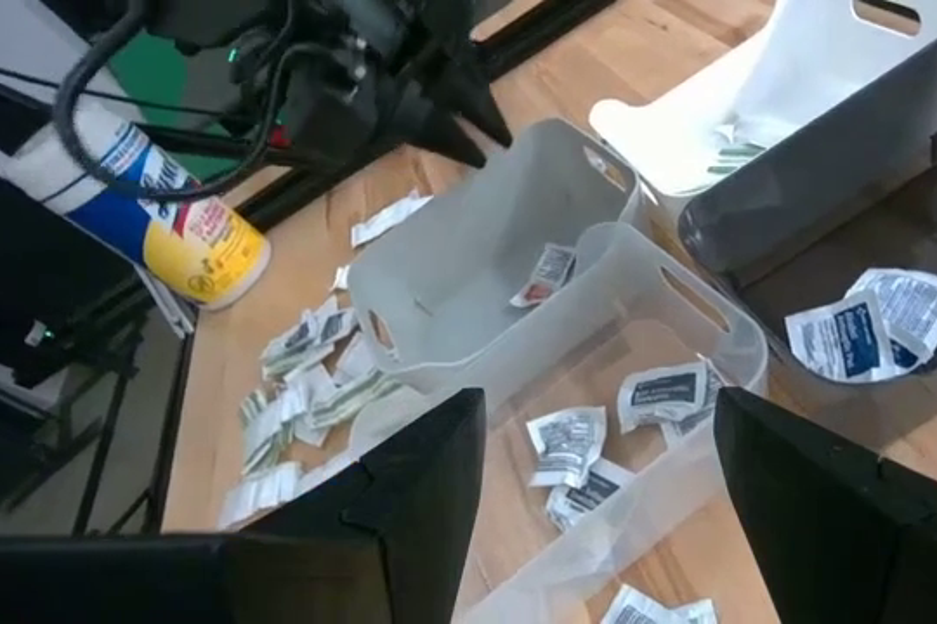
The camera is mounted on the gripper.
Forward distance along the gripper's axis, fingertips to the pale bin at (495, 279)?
roughly 339 mm
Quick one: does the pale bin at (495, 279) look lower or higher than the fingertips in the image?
higher
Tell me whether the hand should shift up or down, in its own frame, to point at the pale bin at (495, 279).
down
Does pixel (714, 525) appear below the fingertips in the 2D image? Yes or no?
yes
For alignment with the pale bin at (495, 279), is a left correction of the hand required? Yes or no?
yes
